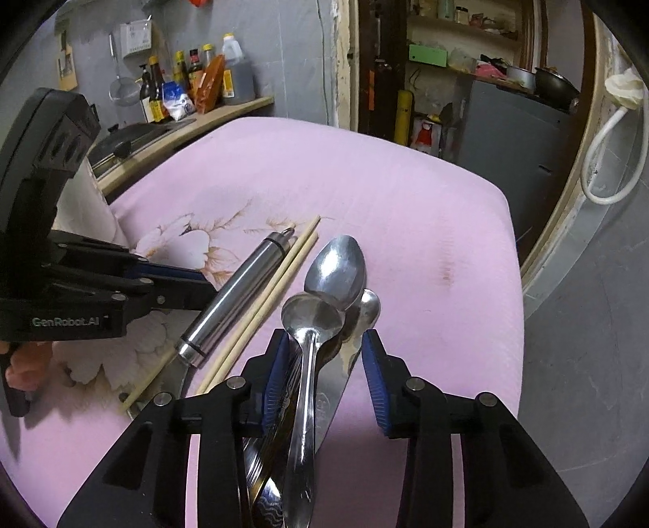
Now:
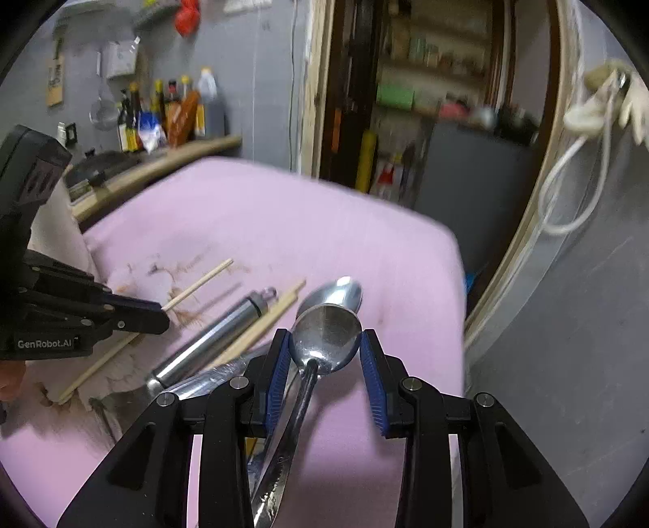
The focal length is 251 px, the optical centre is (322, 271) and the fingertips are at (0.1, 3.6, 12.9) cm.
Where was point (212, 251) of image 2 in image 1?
[253, 206]
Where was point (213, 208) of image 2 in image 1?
[250, 164]
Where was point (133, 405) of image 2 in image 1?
[161, 379]
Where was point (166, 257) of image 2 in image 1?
[200, 216]
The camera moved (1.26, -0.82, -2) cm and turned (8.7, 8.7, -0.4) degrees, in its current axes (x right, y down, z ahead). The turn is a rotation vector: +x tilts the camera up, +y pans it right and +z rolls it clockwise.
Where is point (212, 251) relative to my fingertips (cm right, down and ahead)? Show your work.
In image 1: (253, 206)
Lens distortion: too large to triangulate
Depth: about 23.1 cm
Right of the camera: about -10.9 cm
Down from the camera: about -2.0 cm
From the fingertips = (right, down, depth) - fingertips = (-10.9, -2.0, 23.1) - (0.1, 3.6, 12.9) = (-11.0, -5.6, 10.2) cm
Between the fingers? no
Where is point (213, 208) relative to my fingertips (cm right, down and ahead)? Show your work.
In image 1: (250, 164)
Lens distortion: small
Without the rotation = (250, 164) rotated by (-8.7, -8.7, 0.4) degrees = (212, 201)
Shift in y = 201 - 208 = -7 px, too small to triangulate
Depth: about 29.2 cm
Right of the camera: about -13.9 cm
Down from the camera: about -8.0 cm
From the fingertips = (right, down, depth) - fingertips = (-13.9, -8.0, 29.2) - (0.1, 3.6, 12.9) = (-14.0, -11.6, 16.3) cm
Between the fingers? no
